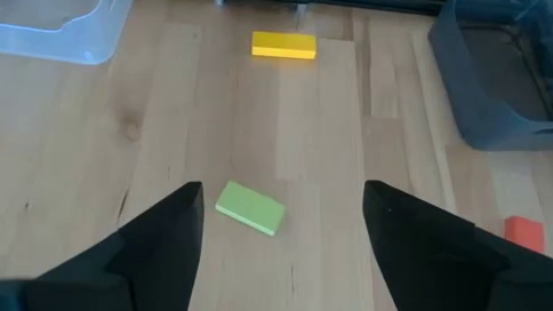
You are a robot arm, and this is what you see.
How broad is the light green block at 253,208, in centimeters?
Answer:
~3.0 cm
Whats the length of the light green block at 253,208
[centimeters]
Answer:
~6.1 cm
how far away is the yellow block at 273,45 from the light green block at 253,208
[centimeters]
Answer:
~19.9 cm
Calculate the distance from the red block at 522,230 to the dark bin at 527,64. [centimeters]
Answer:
~23.2 cm
